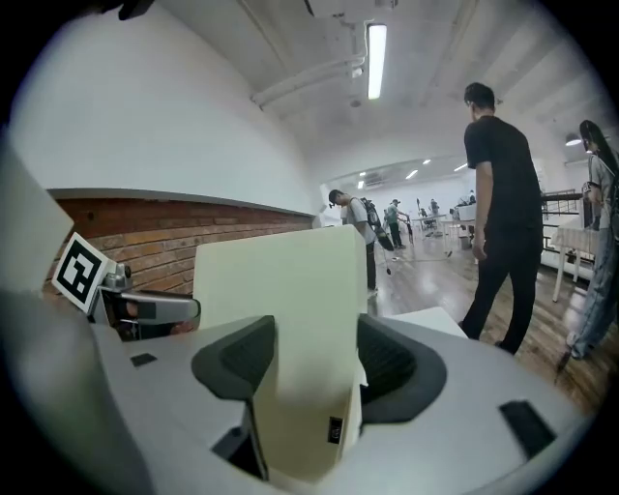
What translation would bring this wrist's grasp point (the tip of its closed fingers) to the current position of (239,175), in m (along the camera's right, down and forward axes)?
(-0.543, -0.595, 0.867)

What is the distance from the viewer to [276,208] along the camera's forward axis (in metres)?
1.486

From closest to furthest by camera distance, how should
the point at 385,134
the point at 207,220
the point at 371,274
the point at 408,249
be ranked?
the point at 207,220, the point at 371,274, the point at 385,134, the point at 408,249

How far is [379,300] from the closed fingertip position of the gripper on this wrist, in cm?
215.7

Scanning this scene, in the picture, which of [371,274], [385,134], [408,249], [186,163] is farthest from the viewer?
[408,249]

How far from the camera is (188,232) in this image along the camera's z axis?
26.73 inches

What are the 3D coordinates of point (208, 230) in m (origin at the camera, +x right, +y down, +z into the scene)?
(-0.661, -0.105, 0.815)

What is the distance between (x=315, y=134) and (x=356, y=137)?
0.868m

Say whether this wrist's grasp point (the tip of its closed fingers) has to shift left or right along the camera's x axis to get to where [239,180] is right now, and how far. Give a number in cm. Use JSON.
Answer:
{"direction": "left", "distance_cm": 53.5}

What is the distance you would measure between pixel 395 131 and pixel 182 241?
3851 mm

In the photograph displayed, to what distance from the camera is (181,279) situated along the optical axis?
601 millimetres

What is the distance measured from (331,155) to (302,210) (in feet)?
5.361

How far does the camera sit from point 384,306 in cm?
171.0

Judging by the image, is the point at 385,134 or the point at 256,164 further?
the point at 385,134

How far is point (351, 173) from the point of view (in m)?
2.855

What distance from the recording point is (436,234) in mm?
4450

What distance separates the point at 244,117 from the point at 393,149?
2865mm

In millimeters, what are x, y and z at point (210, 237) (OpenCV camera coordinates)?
(-650, -62, 823)

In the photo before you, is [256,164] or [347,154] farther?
[347,154]

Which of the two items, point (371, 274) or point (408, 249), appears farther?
point (408, 249)

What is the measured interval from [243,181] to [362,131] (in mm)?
2932

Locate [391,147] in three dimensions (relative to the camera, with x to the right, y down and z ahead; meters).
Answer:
(1.655, -2.089, 2.491)

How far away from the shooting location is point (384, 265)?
320.4cm

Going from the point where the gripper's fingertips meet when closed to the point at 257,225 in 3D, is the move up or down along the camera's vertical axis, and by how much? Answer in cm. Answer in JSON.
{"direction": "up", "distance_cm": 25.4}

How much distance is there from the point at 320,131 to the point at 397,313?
142.71 inches

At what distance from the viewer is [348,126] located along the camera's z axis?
2.558m

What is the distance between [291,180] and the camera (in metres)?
2.013
